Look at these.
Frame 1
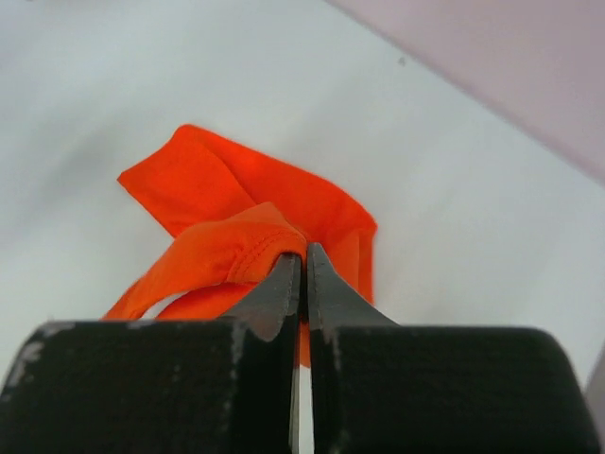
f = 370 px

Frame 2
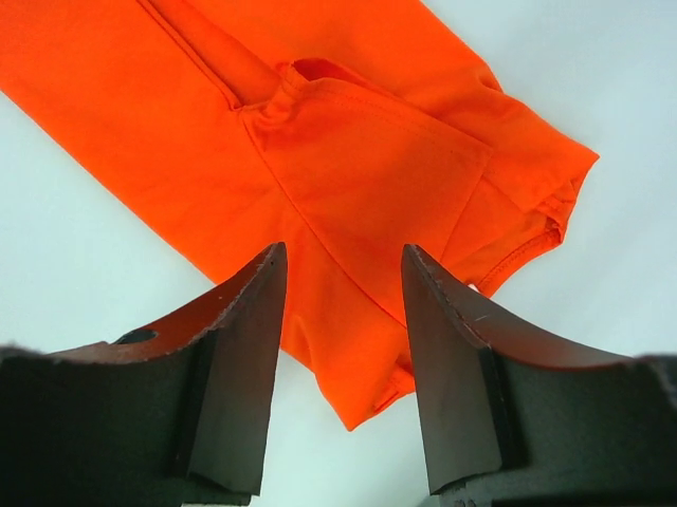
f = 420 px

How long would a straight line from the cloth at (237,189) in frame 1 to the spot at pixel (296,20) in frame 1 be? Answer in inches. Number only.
12.1
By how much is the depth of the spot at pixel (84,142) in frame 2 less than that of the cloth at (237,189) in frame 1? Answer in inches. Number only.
7.4
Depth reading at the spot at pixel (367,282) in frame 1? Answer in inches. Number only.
17.5
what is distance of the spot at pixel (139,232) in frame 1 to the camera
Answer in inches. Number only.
18.1
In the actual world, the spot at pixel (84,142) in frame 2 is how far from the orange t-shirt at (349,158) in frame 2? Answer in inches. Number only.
7.2
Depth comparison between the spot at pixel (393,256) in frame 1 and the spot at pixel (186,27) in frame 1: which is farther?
spot at pixel (186,27) in frame 1
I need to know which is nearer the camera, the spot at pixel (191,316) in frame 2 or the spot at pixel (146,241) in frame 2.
spot at pixel (191,316) in frame 2
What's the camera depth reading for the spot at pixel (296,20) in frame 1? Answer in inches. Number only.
22.7
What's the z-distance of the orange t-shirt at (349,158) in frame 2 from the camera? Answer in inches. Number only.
11.4
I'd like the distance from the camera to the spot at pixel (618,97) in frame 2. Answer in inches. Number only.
12.4
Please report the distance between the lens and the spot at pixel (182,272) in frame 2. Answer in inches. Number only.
11.2
